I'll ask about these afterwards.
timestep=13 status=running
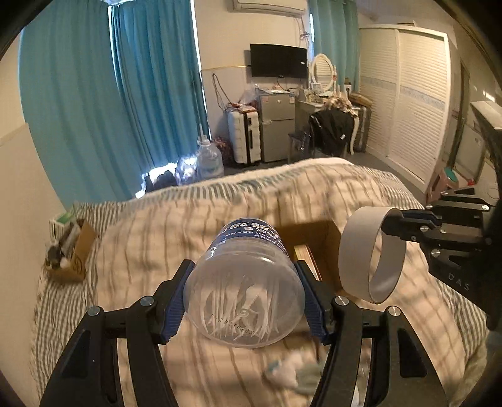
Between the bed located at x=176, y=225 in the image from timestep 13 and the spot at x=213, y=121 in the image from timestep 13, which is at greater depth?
the spot at x=213, y=121 in the image from timestep 13
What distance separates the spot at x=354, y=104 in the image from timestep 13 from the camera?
2.03 m
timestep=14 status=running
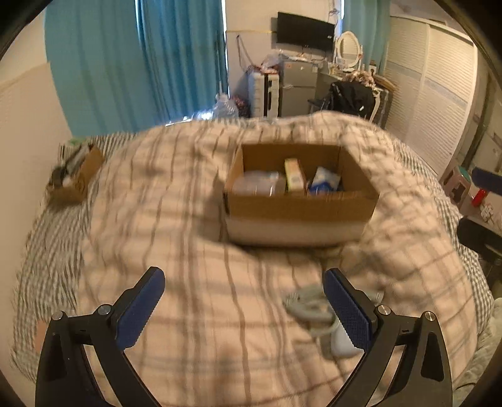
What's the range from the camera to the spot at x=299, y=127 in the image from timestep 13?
2.10 m
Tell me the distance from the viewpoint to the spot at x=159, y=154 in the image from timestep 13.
2.19 m
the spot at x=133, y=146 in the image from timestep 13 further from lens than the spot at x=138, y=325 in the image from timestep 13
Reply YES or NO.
YES
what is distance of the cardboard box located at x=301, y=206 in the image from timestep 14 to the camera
0.23 m
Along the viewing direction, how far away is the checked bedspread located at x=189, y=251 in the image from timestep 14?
0.23 m
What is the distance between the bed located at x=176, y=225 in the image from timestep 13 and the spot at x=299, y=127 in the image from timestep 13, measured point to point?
2.15 m
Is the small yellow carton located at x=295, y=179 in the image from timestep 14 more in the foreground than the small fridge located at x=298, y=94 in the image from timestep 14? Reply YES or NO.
YES
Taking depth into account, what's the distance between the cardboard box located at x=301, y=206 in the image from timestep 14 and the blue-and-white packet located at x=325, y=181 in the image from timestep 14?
0.16 m
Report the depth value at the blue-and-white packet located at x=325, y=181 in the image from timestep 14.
0.36 m
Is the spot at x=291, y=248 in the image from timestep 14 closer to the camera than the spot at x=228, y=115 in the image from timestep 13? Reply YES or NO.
YES
